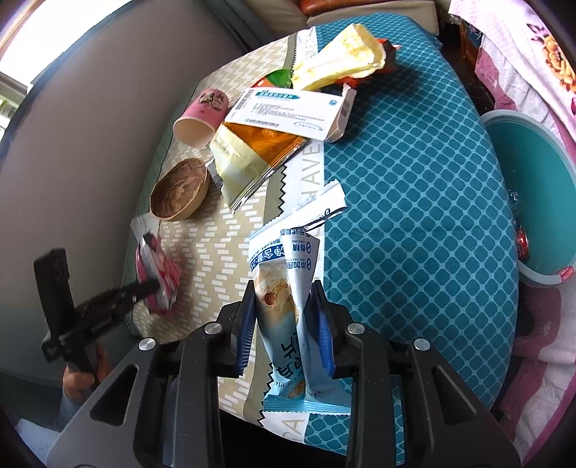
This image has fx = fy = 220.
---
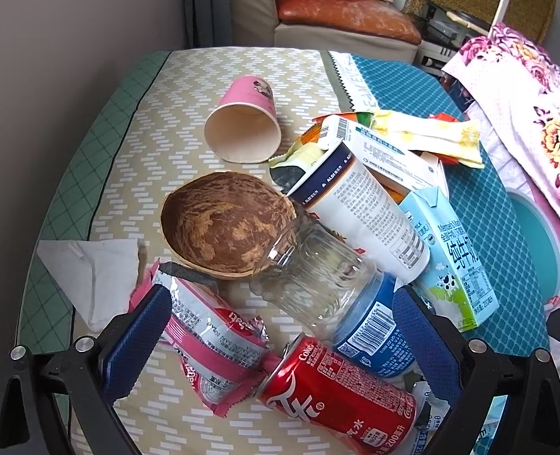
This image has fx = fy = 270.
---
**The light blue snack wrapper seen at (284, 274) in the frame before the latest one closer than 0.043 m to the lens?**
no

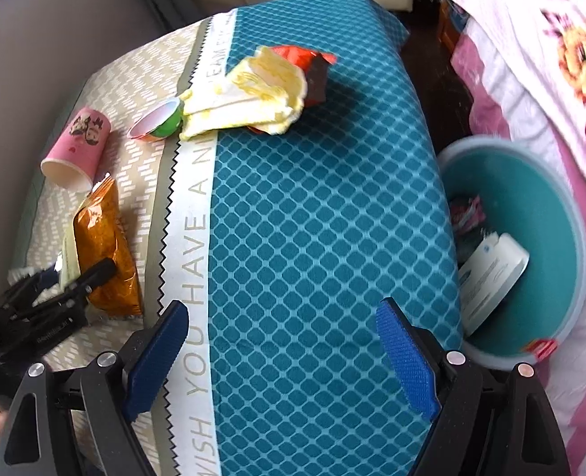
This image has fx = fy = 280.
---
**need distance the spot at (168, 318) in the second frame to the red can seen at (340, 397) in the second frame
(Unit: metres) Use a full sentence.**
The straight-line distance between the spot at (168, 318) in the second frame and the red can seen at (340, 397) in the second frame is 0.100 m.

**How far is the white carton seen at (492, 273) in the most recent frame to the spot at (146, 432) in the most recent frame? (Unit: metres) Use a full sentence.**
The direct distance between the white carton seen at (492, 273) in the most recent frame and the spot at (146, 432) in the most recent frame works out to 0.418 m.

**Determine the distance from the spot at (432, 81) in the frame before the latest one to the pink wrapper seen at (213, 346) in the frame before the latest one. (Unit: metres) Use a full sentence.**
The actual distance between the spot at (432, 81) in the frame before the latest one and the pink wrapper seen at (213, 346) in the frame before the latest one is close to 0.556 m.

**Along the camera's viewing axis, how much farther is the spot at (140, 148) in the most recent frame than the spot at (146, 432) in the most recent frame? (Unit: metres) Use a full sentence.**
Relative to the spot at (146, 432) in the most recent frame, the spot at (140, 148) in the most recent frame is further back by 0.087 m.

